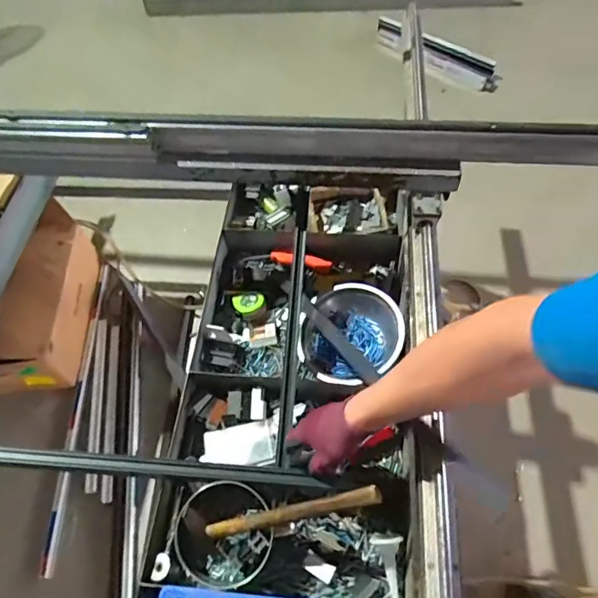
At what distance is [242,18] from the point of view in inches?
97.12

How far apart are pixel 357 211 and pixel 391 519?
2.142ft

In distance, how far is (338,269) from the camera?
3.401 feet

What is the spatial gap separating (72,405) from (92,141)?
35.01 inches

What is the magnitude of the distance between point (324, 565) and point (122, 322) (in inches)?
42.75

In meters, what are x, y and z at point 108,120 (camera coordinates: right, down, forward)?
(-0.338, -0.317, 0.814)

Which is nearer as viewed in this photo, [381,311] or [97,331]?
[381,311]

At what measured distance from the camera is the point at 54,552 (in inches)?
47.45

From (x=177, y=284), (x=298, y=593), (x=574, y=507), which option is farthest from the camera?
(x=177, y=284)

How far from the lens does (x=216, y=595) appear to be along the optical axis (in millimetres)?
638

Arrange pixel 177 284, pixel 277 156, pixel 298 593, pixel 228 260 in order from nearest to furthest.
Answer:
pixel 298 593 → pixel 277 156 → pixel 228 260 → pixel 177 284

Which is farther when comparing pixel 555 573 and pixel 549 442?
pixel 549 442

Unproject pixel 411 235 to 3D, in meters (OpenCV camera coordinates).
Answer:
(0.206, -0.116, 0.844)

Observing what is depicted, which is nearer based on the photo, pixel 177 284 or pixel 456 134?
pixel 456 134

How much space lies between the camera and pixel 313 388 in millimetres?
839

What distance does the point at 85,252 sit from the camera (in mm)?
1569

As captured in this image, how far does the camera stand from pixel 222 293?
1017 mm

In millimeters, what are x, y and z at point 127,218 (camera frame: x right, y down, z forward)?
(-643, -301, 1729)

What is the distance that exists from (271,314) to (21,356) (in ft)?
2.568

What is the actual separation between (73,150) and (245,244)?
387 millimetres

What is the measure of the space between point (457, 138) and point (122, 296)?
121.9 cm

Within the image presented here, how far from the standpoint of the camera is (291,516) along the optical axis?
65.7 centimetres

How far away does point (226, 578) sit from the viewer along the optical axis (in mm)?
713
